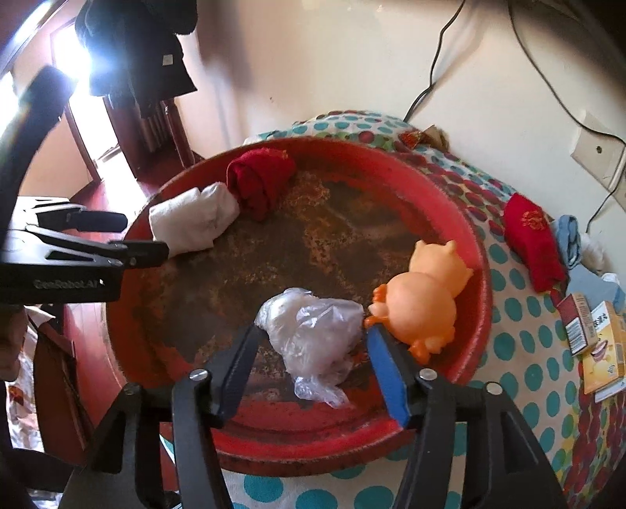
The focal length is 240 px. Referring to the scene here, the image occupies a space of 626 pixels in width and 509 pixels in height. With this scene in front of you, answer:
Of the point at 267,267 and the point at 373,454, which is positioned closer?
the point at 373,454

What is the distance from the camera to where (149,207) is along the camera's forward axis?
0.207m

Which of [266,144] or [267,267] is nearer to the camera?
[267,267]

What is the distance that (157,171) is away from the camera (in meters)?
1.650

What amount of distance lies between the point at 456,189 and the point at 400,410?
30.1 cm

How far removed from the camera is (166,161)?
1741 millimetres

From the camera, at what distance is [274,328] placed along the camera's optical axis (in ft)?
0.430

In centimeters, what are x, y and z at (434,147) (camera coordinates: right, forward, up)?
(21.5, 34.8, 20.9)

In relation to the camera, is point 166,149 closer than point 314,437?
No

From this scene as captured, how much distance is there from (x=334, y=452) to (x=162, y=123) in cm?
266.3

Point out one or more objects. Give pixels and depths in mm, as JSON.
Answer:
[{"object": "tray", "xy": [475, 313], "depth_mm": 129}]

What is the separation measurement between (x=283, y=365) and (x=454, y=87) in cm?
44.4

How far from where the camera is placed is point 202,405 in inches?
2.35

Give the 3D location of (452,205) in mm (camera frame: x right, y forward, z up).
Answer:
(130, 191, 56)

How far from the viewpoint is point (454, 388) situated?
0.211 ft

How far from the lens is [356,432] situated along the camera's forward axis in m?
0.116

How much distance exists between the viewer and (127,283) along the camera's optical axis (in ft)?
0.565

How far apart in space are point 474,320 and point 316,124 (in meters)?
0.364
